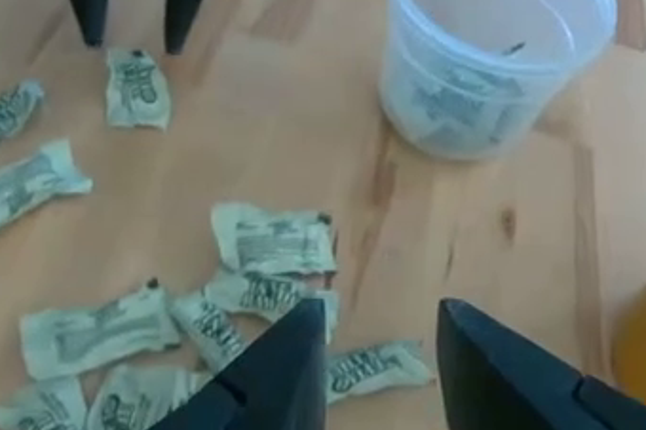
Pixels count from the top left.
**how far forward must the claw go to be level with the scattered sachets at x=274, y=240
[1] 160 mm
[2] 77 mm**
1

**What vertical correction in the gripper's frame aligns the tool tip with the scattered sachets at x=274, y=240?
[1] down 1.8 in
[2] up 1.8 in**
1

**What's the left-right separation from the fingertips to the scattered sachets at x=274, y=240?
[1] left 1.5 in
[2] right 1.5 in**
1

